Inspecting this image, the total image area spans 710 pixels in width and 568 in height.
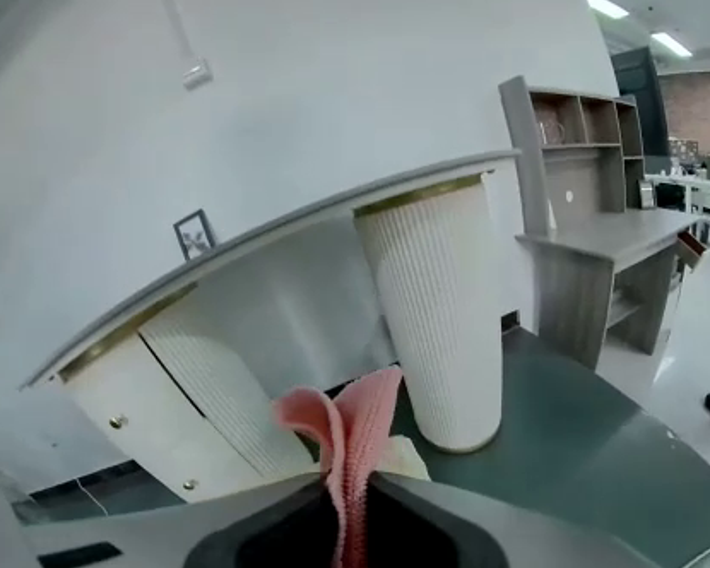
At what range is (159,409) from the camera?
1.261ft

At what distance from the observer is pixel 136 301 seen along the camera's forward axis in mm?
304

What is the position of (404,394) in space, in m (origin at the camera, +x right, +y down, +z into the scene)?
(0.208, 0.446, 0.978)

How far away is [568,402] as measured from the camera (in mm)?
660

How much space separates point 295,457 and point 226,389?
0.342 meters

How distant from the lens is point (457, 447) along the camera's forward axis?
639 mm

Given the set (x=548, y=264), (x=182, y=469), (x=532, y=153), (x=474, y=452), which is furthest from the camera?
(x=548, y=264)

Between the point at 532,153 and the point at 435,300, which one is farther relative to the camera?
the point at 532,153

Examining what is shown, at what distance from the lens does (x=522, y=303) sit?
44.54 inches

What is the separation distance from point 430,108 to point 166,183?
3.024 ft

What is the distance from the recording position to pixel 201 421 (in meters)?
0.438

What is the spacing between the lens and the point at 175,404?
40.5 cm

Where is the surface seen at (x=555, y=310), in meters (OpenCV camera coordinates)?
(0.896, 0.079, 0.997)

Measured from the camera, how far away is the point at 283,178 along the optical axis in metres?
0.829

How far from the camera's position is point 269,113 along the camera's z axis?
0.775 m

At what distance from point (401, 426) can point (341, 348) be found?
1.263 ft

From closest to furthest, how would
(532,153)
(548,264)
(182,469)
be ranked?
1. (182,469)
2. (532,153)
3. (548,264)

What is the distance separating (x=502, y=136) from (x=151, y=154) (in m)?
1.257

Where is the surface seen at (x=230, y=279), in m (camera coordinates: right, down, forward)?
(-0.437, -0.027, 0.867)

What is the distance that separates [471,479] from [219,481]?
67.4 cm

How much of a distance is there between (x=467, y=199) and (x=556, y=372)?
0.818 metres

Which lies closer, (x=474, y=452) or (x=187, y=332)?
(x=187, y=332)

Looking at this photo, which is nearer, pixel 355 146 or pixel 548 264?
pixel 355 146
